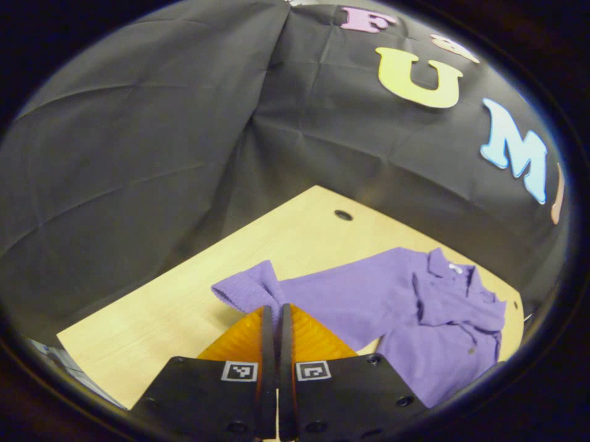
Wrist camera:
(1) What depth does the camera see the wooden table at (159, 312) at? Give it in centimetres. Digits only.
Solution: 16.7
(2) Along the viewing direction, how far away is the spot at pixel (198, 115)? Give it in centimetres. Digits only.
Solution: 60.8
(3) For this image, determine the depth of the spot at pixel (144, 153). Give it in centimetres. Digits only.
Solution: 49.3
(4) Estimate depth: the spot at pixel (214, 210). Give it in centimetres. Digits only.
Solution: 93.3
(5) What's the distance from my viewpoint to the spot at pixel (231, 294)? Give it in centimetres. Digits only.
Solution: 14.6
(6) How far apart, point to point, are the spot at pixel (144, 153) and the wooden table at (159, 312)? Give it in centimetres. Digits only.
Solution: 62.5
